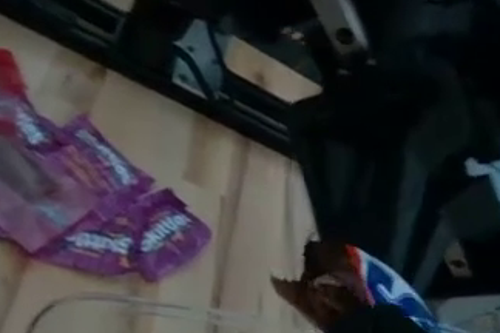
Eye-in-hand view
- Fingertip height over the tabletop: 26.4 cm
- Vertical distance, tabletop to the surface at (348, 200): 25.0 cm
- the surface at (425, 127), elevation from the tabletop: 27.6 cm
